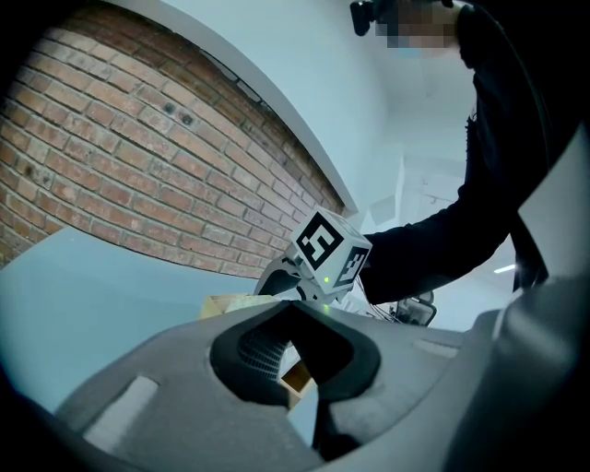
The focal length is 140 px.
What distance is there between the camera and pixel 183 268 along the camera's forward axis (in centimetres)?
39.3

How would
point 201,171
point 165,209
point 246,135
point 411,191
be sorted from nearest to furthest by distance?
point 165,209 < point 201,171 < point 246,135 < point 411,191

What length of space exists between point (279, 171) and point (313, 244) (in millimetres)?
514

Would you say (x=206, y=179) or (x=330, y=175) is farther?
(x=330, y=175)

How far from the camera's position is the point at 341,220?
16.6 cm

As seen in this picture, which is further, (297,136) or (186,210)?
(297,136)

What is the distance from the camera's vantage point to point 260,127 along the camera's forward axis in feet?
1.491

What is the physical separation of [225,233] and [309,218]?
0.421 m

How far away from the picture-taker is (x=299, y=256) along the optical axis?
18.5cm

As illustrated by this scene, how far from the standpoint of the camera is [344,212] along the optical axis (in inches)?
40.78

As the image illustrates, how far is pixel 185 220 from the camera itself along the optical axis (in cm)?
38.3

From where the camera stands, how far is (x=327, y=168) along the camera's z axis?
65.6 centimetres

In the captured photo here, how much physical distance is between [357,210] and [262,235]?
0.727m

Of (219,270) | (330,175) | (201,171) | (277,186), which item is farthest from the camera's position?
(330,175)

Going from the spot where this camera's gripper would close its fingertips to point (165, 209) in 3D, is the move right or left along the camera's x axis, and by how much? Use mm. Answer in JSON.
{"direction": "left", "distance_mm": 393}

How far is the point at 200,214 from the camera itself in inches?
16.19

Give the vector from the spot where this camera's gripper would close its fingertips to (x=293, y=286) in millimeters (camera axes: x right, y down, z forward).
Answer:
(-6, 49, 159)

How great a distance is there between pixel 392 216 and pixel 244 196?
121.4cm

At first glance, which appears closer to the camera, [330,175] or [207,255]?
[207,255]

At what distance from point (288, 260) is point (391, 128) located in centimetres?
171.6

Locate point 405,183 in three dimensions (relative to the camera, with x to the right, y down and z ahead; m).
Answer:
(2.216, -1.010, 2.213)

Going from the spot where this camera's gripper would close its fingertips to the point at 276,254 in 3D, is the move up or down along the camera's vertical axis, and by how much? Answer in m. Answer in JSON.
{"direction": "down", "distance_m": 0.048}

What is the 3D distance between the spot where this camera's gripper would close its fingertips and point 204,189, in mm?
461

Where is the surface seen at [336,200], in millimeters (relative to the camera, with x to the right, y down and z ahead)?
(317, -249, 957)

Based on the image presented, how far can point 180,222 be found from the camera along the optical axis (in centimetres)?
37.2

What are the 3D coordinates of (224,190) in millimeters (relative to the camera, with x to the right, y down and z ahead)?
(-239, -157, 446)

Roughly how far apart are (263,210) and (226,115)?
0.388 meters
